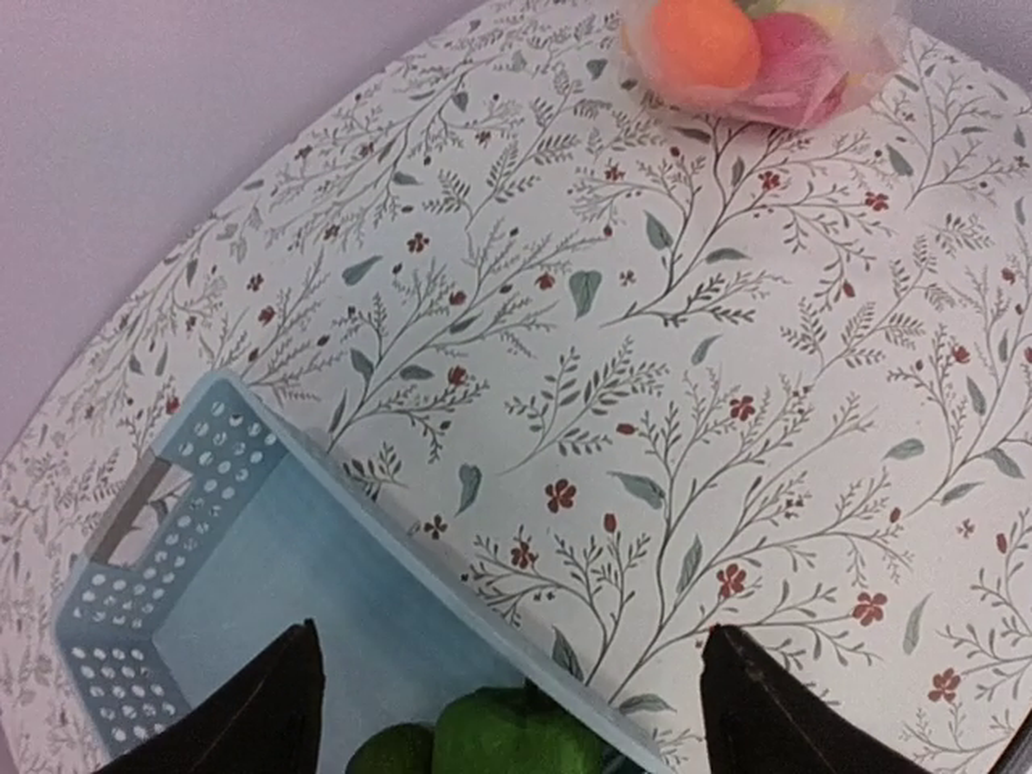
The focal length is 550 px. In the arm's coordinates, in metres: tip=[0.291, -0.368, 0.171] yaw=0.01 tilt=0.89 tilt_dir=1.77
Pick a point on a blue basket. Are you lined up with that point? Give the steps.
Blue basket: pixel (266, 544)
Going straight down, the gripper lands at: (592, 631)
Offset right in the image: about -0.193 m
Offset up in the image: about 0.043 m
Image right, in the arm's axes = (cos(yaw), sin(yaw)) = (cos(0.01), sin(0.01)) = (1.000, 0.010)
Image up, in the arm's axes = (-sin(yaw), cos(yaw)) = (-0.010, 1.000)
Move = offset right * image right + offset up * image up = -0.193 * (1.000, 0.010) + 0.043 * (-0.010, 1.000) = (-0.193, 0.041) m
Goal = tip + move = (0.291, -0.368) + (-0.193, 0.041) = (0.098, -0.327) m
Length of the move = sqrt((-0.193)^2 + 0.041^2) = 0.197 m
Lined up (within 0.02 m)? 0.197 >= 0.02, so no
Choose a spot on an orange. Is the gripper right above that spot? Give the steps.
Orange: pixel (707, 44)
Going straight down, the gripper lands at: (592, 631)
Offset right in the image: about 0.095 m
Offset up in the image: about 0.289 m
Image right, in the arm's axes = (cos(yaw), sin(yaw)) = (cos(0.01), sin(0.01)) = (1.000, 0.010)
Image up, in the arm's axes = (-sin(yaw), cos(yaw)) = (-0.010, 1.000)
Move = offset right * image right + offset up * image up = 0.095 * (1.000, 0.010) + 0.289 * (-0.010, 1.000) = (0.092, 0.290) m
Goal = tip + move = (0.291, -0.368) + (0.092, 0.290) = (0.383, -0.078) m
Length of the move = sqrt(0.092^2 + 0.290^2) = 0.304 m
Lined up (within 0.02 m)? 0.304 >= 0.02, so no
